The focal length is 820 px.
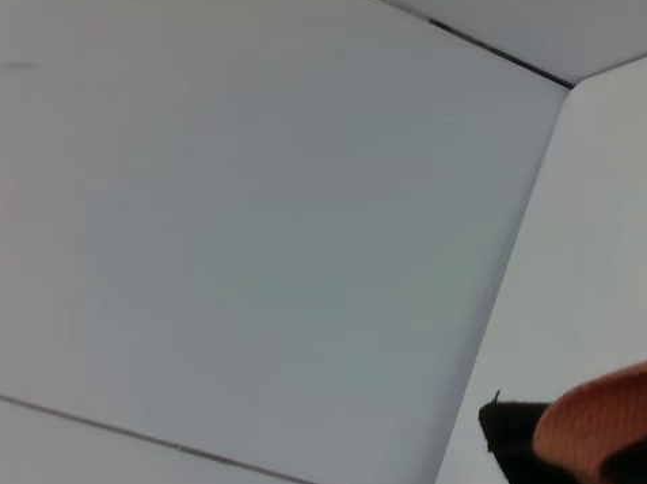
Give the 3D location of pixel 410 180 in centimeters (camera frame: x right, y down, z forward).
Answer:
(8.1, -5.7, 76.3)

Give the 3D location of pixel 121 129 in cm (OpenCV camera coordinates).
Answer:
(-17.0, -9.5, 70.4)

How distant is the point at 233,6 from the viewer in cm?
72.2

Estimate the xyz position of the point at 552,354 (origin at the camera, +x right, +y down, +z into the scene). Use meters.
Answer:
(0.175, 0.086, 0.623)

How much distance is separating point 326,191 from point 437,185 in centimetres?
10.8

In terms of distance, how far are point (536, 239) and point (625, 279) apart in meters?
0.152

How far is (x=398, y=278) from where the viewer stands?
2.504ft

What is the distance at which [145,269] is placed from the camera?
712 millimetres

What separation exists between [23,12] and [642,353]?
0.540m

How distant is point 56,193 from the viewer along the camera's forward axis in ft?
2.275

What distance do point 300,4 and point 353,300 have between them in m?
0.270

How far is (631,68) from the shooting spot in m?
0.673

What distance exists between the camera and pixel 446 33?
0.765 m

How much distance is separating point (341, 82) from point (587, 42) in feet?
0.706

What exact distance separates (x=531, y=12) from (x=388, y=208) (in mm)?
211

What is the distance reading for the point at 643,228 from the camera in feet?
1.881

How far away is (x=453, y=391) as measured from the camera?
0.778 m

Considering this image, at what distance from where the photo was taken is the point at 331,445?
0.755 m
